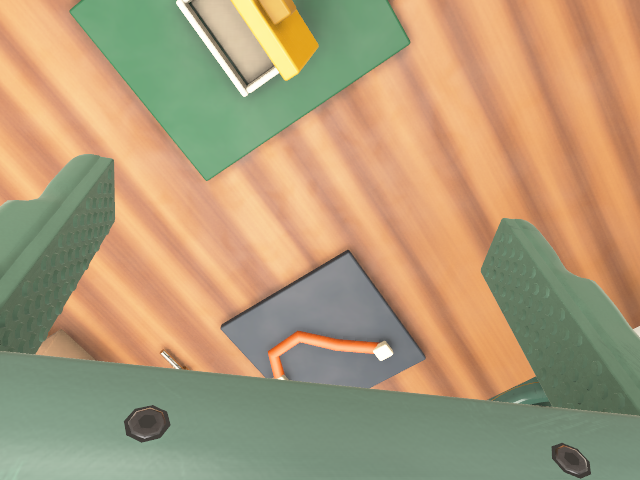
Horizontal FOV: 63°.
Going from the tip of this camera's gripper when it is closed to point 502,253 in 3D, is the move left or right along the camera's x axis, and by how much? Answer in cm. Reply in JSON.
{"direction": "right", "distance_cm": 5.5}

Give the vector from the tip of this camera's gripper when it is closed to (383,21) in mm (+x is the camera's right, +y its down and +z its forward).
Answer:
(50, -157, 237)

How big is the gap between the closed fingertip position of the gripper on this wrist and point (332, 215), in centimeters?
31.6

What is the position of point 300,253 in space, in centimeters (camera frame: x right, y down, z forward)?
(-1.8, 1.3, 48.4)

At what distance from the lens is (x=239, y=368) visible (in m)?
0.541

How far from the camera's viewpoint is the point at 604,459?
0.212 feet

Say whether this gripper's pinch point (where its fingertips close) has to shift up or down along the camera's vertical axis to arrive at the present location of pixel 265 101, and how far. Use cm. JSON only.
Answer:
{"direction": "up", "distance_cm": 10.4}

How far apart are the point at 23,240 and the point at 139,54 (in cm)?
33.6

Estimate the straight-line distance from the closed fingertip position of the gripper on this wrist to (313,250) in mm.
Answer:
330

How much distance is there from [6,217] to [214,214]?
1.179ft

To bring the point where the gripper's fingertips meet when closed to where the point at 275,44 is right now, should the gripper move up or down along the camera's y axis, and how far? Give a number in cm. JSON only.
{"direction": "up", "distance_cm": 11.1}

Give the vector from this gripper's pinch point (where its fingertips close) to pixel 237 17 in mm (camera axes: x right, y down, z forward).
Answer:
(-58, -157, 229)

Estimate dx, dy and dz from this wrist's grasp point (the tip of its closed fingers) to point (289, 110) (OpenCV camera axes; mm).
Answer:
(-22, -97, 265)

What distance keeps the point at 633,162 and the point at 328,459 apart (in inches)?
19.26

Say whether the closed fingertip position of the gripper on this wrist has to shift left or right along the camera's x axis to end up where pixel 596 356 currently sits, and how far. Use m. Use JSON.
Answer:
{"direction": "right", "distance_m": 0.059}

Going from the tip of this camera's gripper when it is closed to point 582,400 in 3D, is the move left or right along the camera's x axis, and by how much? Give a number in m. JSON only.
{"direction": "right", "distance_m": 0.057}

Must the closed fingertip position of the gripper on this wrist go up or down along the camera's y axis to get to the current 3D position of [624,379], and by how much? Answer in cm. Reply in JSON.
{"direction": "down", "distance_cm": 3.3}

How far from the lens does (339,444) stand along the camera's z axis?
0.059m

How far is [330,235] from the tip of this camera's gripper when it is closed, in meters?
0.324

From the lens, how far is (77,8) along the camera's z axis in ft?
1.247
